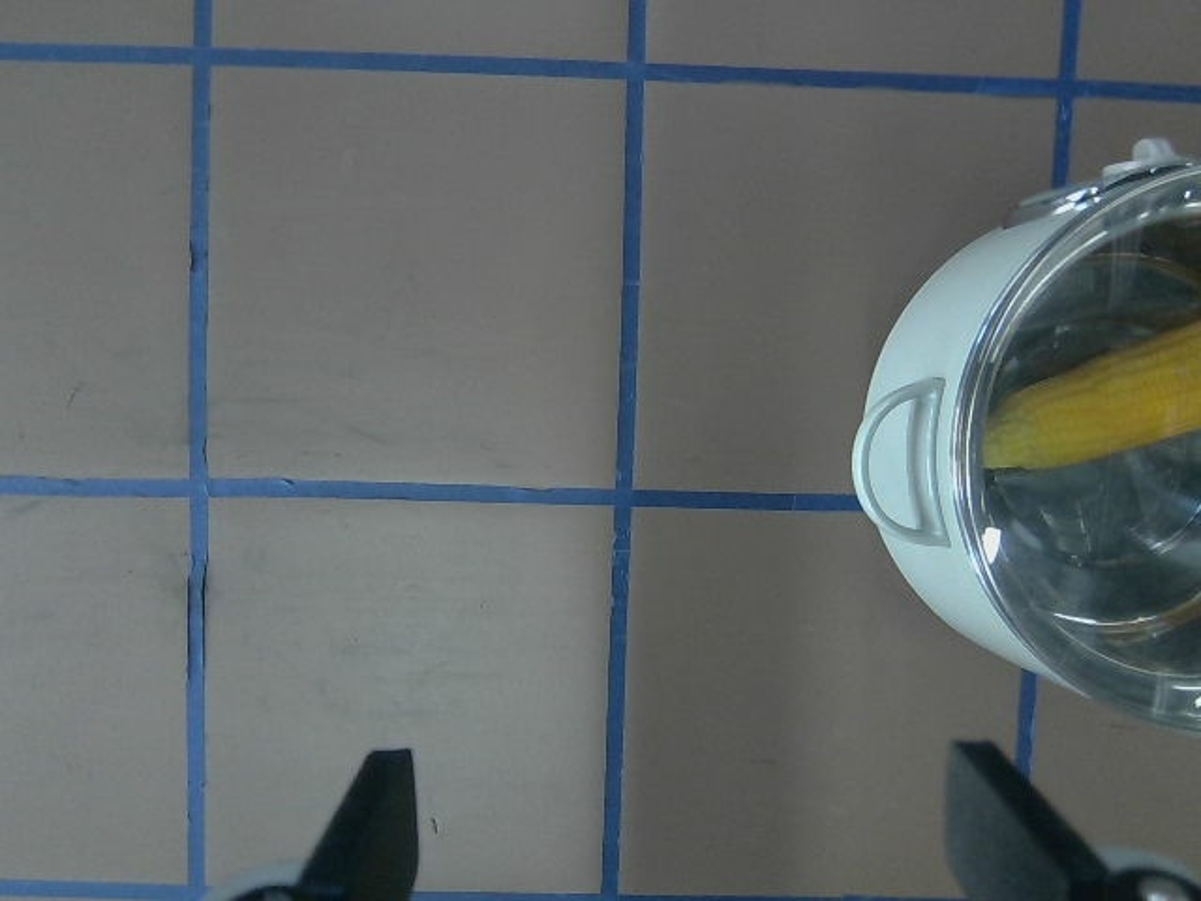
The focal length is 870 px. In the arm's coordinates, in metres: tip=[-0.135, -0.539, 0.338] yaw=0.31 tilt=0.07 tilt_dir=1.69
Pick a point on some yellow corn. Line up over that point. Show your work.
Yellow corn: at (1128, 398)
Spot straight below the gripper: (620, 530)
Error right in the picture ≈ 0.235 m
Error up in the picture ≈ 0.071 m
Picture right, in the arm's axes = (cos(yaw), sin(yaw)) = (cos(0.31), sin(0.31)) = (0.952, 0.305)
Picture up, in the arm's axes = (-sin(yaw), cos(yaw)) = (-0.305, 0.952)
Move = error right × picture right + error up × picture up = 0.235 × (0.952, 0.305) + 0.071 × (-0.305, 0.952) = (0.202, 0.139) m
Goal = tip + move = (-0.135, -0.539) + (0.202, 0.139) = (0.067, -0.400) m
Distance to move = √(0.202² + 0.139²) = 0.245 m
Already lined up (within 0.02 m)? 0.245 ≥ 0.02, so no
